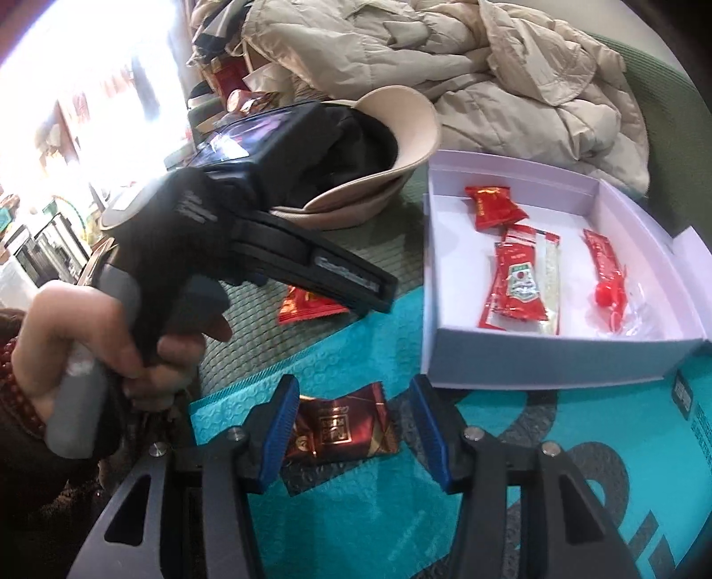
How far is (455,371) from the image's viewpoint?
0.132m

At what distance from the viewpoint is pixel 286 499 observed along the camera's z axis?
120 mm

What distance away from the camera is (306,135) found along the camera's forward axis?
0.339 ft

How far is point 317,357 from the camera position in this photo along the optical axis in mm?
178

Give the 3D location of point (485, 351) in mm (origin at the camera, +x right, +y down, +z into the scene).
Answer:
(60, 19, 113)

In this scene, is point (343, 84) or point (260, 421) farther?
point (343, 84)

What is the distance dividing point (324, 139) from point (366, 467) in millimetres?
170

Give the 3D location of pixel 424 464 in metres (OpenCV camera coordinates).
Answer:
(0.038, 0.083, 0.125)

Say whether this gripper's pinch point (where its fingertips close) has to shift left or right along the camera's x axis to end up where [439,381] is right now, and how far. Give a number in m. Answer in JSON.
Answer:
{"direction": "right", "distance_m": 0.047}

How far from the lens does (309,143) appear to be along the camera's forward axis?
10.6 centimetres

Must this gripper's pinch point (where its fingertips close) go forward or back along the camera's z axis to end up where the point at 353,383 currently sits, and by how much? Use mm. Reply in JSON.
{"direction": "forward", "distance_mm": 32}

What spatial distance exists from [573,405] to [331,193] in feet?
0.791

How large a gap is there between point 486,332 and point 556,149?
1.182 ft

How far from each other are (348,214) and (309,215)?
0.038 metres

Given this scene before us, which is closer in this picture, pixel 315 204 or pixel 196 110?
pixel 315 204

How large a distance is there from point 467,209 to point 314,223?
0.156m

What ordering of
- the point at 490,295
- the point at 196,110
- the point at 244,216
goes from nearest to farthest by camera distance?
the point at 244,216, the point at 490,295, the point at 196,110

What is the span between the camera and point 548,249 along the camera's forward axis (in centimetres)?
18.9

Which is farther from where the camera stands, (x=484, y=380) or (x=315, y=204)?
(x=315, y=204)

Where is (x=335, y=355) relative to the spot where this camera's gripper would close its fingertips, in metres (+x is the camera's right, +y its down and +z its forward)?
(-0.013, -0.006, 0.047)

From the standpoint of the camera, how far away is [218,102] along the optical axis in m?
0.774

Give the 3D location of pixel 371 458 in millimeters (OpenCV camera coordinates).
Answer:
(10, 81, 131)

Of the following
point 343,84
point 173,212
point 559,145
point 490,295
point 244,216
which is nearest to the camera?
point 173,212

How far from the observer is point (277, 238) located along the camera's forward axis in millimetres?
98

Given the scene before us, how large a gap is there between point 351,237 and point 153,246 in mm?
212

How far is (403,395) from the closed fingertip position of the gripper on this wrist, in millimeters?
39

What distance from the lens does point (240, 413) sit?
15.7 cm
